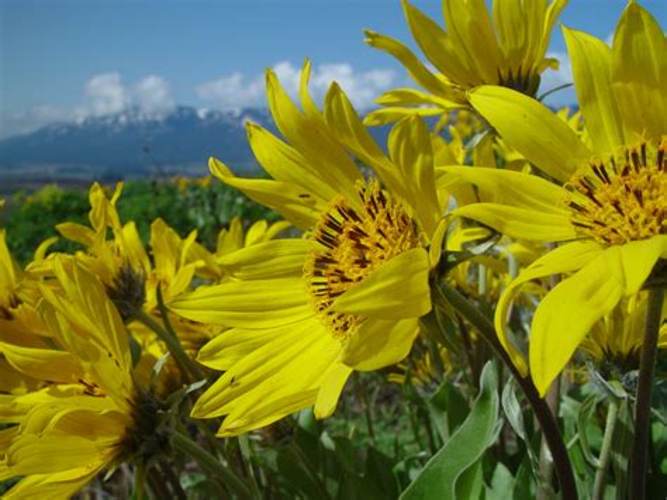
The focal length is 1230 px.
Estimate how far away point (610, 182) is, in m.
0.338
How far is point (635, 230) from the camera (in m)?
0.316
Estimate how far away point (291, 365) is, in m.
0.370
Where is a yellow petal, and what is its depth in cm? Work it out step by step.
Pixel: (572, 316)
Edges: (531, 375), (617, 248)
Size in the image = sqrt((617 - 531)^2 + (375 - 248)^2) = 153 px
Real size ≈ 3.6 cm
Distance from the camera = focal length * real size / size in the image = 1230 * 3.6 / 153 = 28.9 cm
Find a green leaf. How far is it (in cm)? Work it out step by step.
Pixel: (518, 420)
Edges: (505, 385), (538, 475)
Size in the image = sqrt((538 - 505)^2 + (475 - 385)^2) = 96 px
Real size ≈ 2.7 cm
Distance from the camera = focal length * real size / size in the image = 1230 * 2.7 / 96 = 34.6 cm
